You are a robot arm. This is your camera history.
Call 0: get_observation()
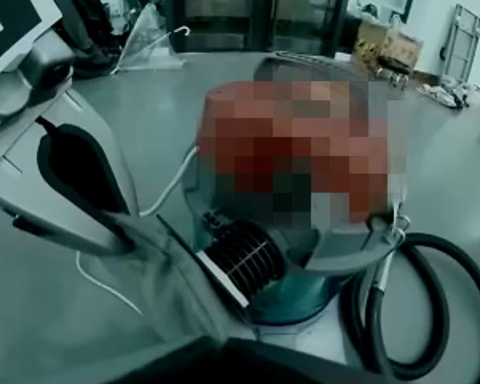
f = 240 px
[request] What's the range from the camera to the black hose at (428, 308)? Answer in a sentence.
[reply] The depth is 51.2cm.
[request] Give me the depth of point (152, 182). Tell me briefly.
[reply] Around 76.9cm.
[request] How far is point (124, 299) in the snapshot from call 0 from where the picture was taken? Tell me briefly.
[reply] 48.0cm, roughly.
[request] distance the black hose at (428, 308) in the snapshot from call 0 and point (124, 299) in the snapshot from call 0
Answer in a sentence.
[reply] The distance is about 77.8cm.
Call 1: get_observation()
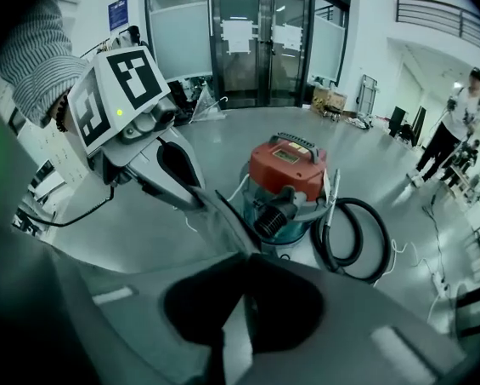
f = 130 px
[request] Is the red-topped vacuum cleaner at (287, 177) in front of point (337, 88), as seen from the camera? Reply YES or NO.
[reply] YES
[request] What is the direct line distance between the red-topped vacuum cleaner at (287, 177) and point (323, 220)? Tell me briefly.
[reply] Somewhere around 50.5cm.
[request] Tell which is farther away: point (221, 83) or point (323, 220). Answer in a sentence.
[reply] Point (221, 83) is the farther one.
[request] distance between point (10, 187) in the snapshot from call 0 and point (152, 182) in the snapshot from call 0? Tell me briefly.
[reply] About 70.6cm, straight-line.
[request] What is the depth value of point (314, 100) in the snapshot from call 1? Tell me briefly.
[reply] 196.5cm, roughly.
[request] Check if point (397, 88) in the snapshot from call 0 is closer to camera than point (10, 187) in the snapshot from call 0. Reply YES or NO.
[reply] NO
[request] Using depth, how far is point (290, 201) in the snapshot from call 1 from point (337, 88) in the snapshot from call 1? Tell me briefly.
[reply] Somewhere around 334.9cm.
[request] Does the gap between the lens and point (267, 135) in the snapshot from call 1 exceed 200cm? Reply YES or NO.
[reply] NO
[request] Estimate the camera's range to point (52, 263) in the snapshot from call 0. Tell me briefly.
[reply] Maybe 51.9cm.
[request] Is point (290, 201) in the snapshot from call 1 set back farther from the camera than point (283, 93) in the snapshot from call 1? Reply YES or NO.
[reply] NO
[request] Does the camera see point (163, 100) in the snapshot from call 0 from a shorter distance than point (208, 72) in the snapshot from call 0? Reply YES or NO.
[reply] YES
